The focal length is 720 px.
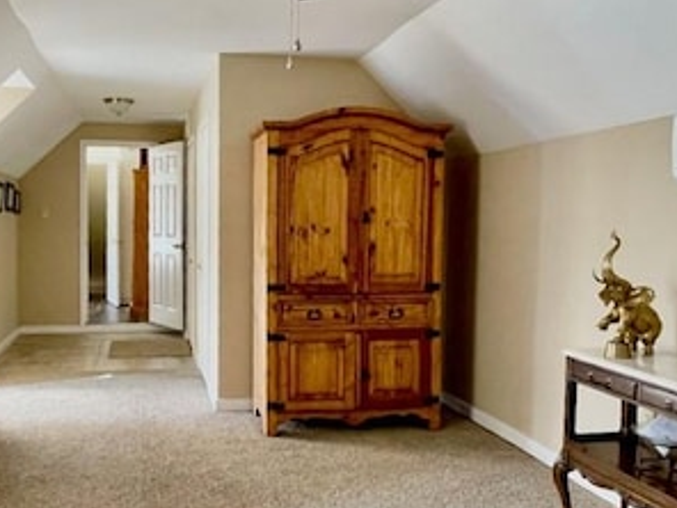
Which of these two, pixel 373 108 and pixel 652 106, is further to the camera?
pixel 373 108

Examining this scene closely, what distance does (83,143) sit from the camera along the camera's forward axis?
7.83 m

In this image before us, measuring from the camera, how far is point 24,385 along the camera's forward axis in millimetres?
5365

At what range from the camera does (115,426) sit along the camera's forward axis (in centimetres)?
438

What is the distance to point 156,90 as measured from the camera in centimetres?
601

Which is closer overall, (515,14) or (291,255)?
(515,14)

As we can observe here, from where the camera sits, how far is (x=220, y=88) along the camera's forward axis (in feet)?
15.6

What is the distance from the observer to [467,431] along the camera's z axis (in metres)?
4.60

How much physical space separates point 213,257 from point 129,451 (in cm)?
154

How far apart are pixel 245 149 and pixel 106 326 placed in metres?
4.21

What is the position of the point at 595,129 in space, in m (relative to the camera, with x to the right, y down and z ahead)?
(1.24, -0.61, 3.70)

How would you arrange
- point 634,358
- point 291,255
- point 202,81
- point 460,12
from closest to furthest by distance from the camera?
point 634,358, point 460,12, point 291,255, point 202,81

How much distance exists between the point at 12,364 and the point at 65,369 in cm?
57

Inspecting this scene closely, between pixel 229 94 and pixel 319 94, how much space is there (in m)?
0.61

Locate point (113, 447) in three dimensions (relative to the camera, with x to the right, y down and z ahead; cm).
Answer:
(-129, 110, 399)

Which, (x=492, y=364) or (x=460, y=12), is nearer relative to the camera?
(x=460, y=12)

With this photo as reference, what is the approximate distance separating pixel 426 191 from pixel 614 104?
1.36 meters

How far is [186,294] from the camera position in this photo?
7.77 meters

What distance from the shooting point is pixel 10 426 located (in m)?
4.30

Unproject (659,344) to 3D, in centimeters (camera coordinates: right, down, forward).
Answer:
(137, 39, 330)

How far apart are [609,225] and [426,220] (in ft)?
3.91

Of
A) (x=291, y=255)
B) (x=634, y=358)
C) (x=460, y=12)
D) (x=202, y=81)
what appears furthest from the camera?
(x=202, y=81)

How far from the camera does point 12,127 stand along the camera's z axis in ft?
18.6
